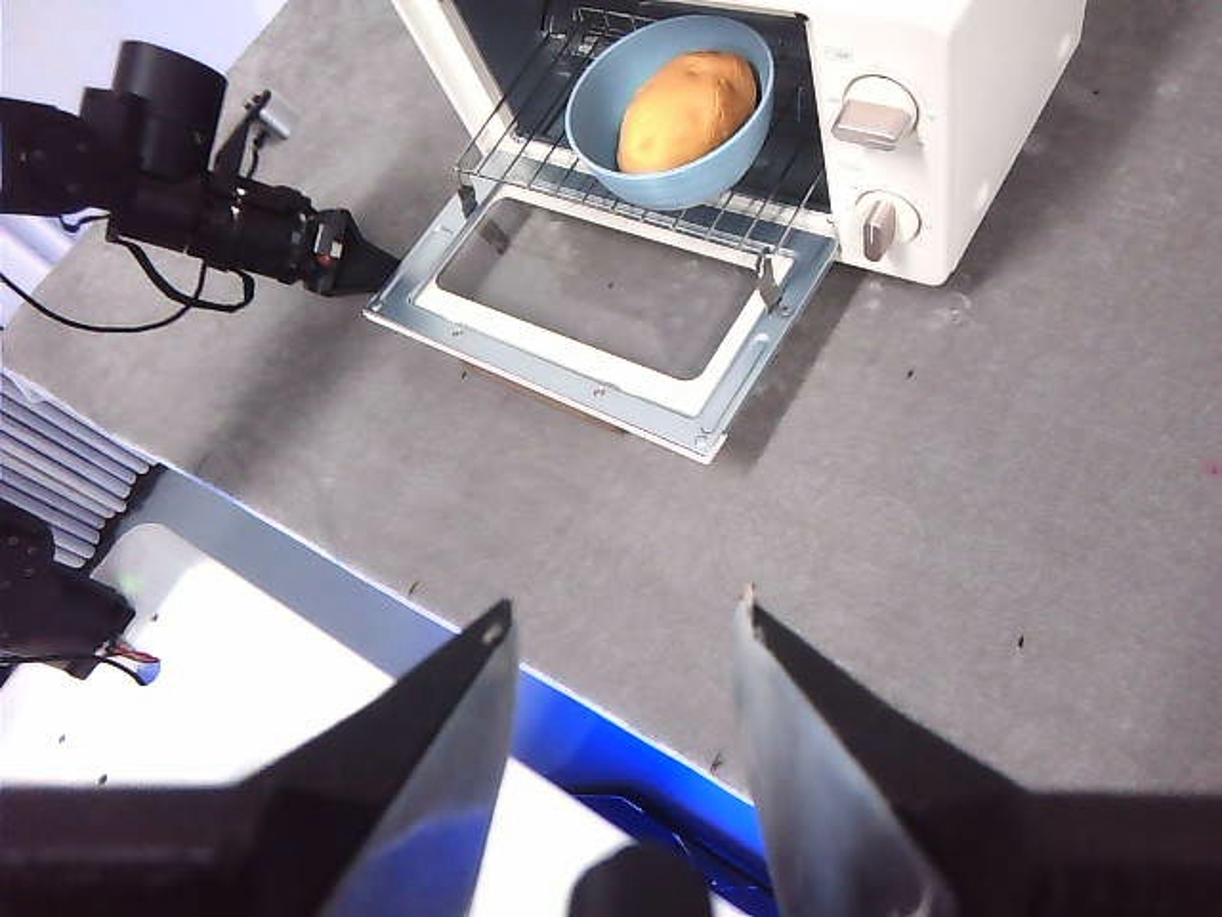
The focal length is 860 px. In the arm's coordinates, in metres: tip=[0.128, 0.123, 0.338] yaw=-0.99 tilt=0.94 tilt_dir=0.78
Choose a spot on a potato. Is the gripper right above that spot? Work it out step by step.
Potato: pixel (692, 109)
Spot straight below the gripper: (795, 865)
Offset right in the image: about -0.011 m
Offset up in the image: about 0.352 m
Image right, in the arm's axes = (cos(yaw), sin(yaw)) = (cos(-0.99), sin(-0.99)) = (0.549, -0.836)
Image up, in the arm's axes = (-sin(yaw), cos(yaw)) = (0.836, 0.549)
Move = offset right * image right + offset up * image up = -0.011 * (0.549, -0.836) + 0.352 * (0.836, 0.549) = (0.288, 0.202) m
Goal = tip + move = (0.128, 0.123) + (0.288, 0.202) = (0.416, 0.325) m
Length of the move = sqrt(0.288^2 + 0.202^2) = 0.352 m
Lined up (within 0.02 m)? 0.352 >= 0.02, so no
